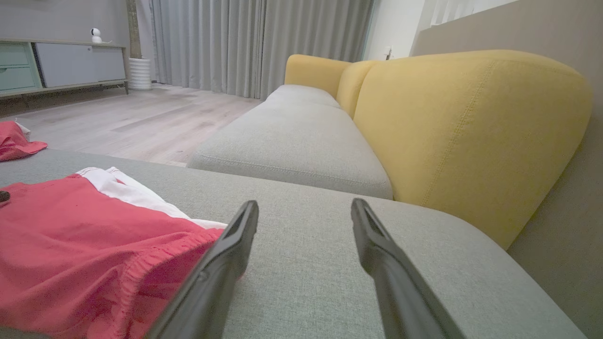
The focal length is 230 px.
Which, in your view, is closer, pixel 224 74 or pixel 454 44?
pixel 454 44

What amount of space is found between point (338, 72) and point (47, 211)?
2726 mm

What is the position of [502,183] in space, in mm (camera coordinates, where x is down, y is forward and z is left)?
(-10, 508, -452)

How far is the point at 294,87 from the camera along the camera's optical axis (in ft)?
7.197

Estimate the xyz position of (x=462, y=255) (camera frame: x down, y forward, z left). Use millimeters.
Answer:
(93, 312, -220)

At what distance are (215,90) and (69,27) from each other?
1726mm

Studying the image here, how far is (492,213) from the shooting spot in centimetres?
54.3

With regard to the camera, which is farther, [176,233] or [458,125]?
[458,125]

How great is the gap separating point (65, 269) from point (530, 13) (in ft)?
3.844

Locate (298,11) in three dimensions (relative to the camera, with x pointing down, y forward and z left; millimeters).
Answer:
(-2360, 3034, 37)

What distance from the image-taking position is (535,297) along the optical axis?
0.265 m

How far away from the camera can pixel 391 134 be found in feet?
2.573

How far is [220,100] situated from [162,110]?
0.919 meters

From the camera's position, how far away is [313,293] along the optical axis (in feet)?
0.710

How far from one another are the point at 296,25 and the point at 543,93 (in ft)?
11.173

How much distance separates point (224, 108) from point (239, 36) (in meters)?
1.361

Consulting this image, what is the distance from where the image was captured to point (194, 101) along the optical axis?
2699 millimetres

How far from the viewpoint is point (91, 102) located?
207.8 cm

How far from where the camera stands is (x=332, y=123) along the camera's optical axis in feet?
3.266

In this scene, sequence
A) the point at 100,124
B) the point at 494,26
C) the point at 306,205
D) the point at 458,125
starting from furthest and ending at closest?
the point at 100,124 > the point at 494,26 > the point at 458,125 > the point at 306,205

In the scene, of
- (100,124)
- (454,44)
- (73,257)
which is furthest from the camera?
(100,124)

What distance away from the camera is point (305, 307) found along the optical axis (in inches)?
8.02

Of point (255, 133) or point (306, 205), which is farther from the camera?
point (255, 133)
